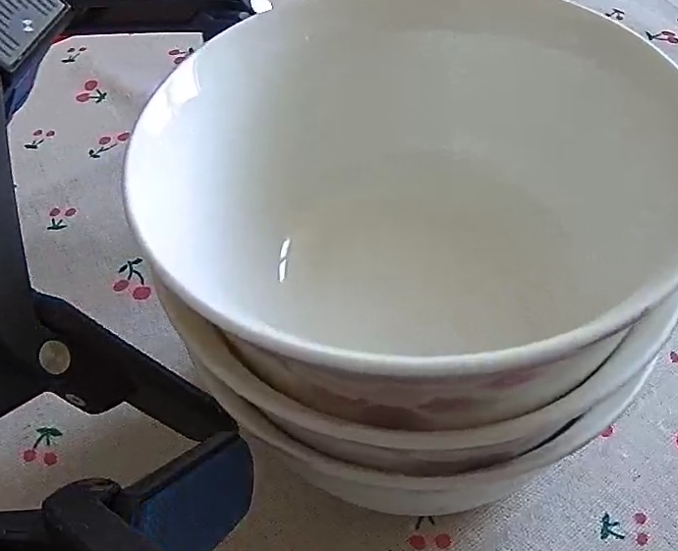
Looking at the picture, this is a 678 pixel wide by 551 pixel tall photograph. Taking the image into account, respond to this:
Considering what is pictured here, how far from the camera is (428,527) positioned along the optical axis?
172mm

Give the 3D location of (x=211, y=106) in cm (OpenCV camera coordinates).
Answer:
(-2.7, -3.5, 14.9)

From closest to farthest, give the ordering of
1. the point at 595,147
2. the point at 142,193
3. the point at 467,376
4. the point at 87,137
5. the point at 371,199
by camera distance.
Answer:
1. the point at 467,376
2. the point at 142,193
3. the point at 595,147
4. the point at 371,199
5. the point at 87,137

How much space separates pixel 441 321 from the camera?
153 millimetres

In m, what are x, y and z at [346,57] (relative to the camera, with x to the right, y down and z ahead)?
(0.001, -0.050, 0.163)

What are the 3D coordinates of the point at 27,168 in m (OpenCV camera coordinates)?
(-0.124, -0.041, 0.268)

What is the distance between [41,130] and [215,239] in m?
0.18

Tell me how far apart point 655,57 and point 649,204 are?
3.0 centimetres

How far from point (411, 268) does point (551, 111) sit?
0.154ft

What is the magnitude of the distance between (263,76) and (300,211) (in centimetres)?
3.1

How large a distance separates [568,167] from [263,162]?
0.217 ft

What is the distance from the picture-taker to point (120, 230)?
245 mm

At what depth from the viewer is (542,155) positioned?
6.18 inches

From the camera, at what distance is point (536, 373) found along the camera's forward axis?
0.10 m

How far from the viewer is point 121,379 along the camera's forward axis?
0.16 m

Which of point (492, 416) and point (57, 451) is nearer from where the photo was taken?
point (492, 416)

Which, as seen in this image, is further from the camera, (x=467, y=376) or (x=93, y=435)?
(x=93, y=435)

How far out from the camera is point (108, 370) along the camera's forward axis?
0.505 feet

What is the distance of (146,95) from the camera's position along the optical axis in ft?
0.98

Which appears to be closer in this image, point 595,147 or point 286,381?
point 286,381

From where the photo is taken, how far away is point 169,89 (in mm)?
142

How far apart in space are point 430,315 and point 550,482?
61mm

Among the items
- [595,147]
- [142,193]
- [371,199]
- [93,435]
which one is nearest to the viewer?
[142,193]
